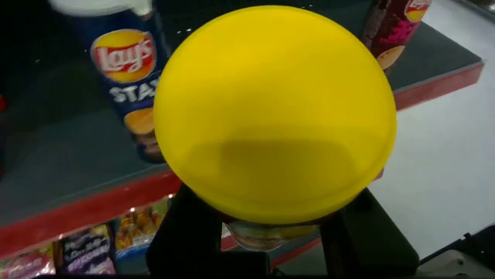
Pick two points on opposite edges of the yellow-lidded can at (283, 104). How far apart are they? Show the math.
Real size ~ 5.8 cm
Edges: (195, 193), (353, 35)
Size in the image = sqrt((353 - 195)**2 + (193 - 35)**2) = 223 px
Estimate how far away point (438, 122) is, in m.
1.753
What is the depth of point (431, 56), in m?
0.509
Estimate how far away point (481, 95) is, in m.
1.820
